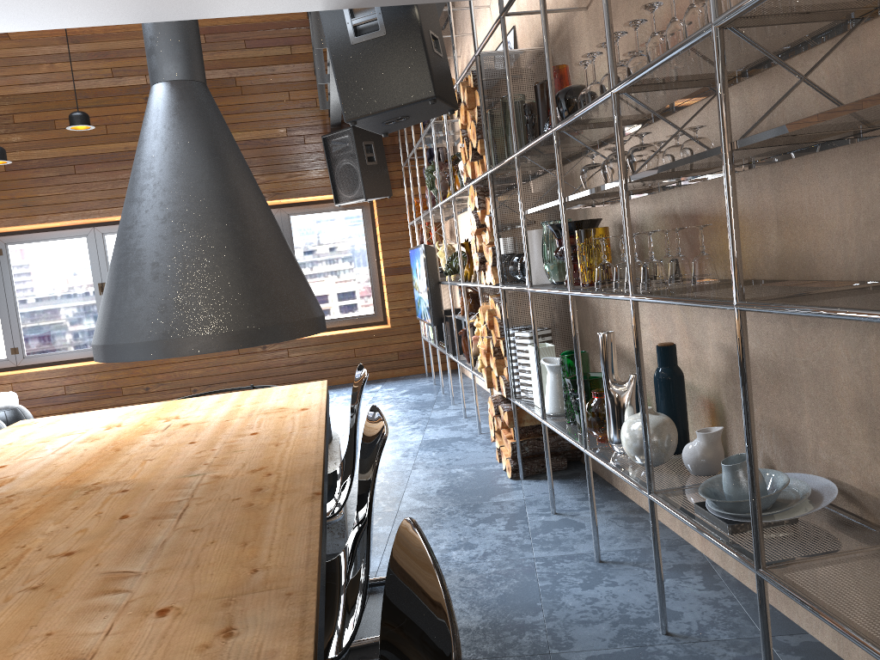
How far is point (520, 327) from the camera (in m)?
3.867
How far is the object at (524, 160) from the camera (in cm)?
385.0
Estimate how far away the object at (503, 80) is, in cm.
388.7
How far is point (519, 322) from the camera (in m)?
3.973
